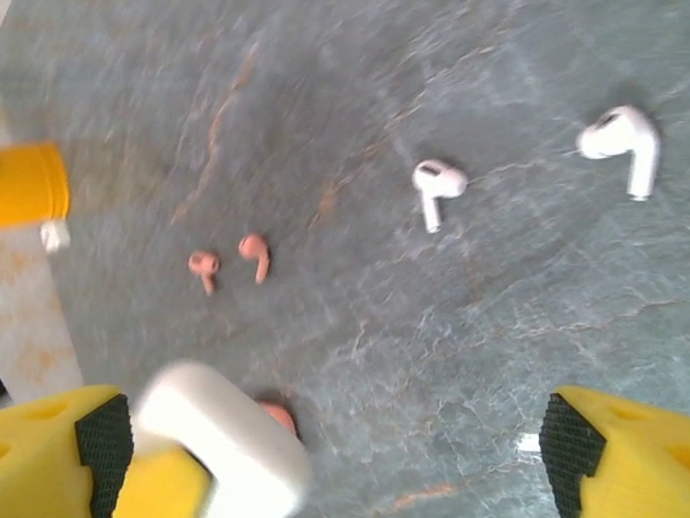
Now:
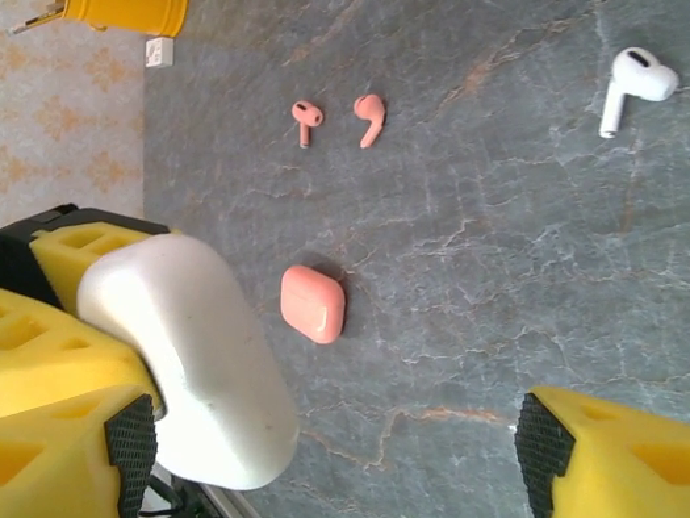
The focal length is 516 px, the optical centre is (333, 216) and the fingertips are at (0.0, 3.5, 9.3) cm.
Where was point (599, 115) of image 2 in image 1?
[424, 215]
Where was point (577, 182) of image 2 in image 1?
[430, 269]
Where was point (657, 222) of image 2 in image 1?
[497, 287]
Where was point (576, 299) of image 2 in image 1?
[467, 365]
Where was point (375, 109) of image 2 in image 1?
[258, 246]
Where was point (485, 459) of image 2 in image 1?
out of view
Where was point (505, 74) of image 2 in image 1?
[347, 195]
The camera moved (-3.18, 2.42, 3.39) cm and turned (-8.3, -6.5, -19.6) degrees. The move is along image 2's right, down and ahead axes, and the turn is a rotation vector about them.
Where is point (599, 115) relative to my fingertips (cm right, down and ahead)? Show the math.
In image 1: (424, 215)
Lens distortion: small
With the camera's turn undone = (424, 215) rotated by (8.3, 6.5, 19.6) degrees = (493, 182)
Disparity in x = 493 - 599 = -106 px
Pixels from centre = 493 - 333 = 160 px
Depth = (focal length * move right - pixels from centre * move ahead) / disparity = (516 * (-3.18) - 160 * 3.39) / (-106) = (-1640.88 - 542.4) / (-106) = -2183.28 / (-106) = 20.6 cm
Right of the camera = (x - centre x) * depth / focal length = (599 - 333) * 20.6 / 516 = 10.6 cm
Down from the camera = (y - centre y) * depth / focal length = (115 - 216) * 20.6 / 516 = -4.0 cm
From the fingertips = (right, down, depth) - fingertips = (10.6, -4.0, 20.6) - (0.0, 3.5, 9.3) = (10.6, -7.5, 11.3) cm
Would the fingertips close on that exact spot? no
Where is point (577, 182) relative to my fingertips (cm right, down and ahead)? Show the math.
In image 1: (430, 269)
Lens distortion: small
With the camera's turn undone = (430, 269) rotated by (8.3, 6.5, 19.6) degrees = (479, 236)
Disparity in x = 479 - 577 = -98 px
Pixels from centre = 479 - 333 = 146 px
Depth = (focal length * move right - pixels from centre * move ahead) / disparity = (516 * (-3.18) - 146 * 3.39) / (-98) = (-1640.88 - 494.94) / (-98) = -2135.82 / (-98) = 21.8 cm
Right of the camera = (x - centre x) * depth / focal length = (577 - 333) * 21.8 / 516 = 10.3 cm
Down from the camera = (y - centre y) * depth / focal length = (182 - 216) * 21.8 / 516 = -1.4 cm
From the fingertips = (right, down, depth) - fingertips = (10.3, -1.4, 21.8) - (0.0, 3.5, 9.3) = (10.3, -4.9, 12.5) cm
Would the fingertips close on that exact spot? no
